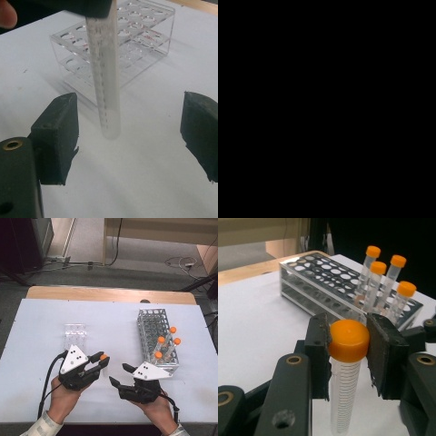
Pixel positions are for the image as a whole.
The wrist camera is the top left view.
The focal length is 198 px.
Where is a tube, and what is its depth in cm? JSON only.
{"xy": [105, 82], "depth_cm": 12.1}
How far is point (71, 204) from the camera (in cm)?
18.0
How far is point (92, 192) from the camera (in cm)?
18.7
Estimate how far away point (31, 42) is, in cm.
37.4
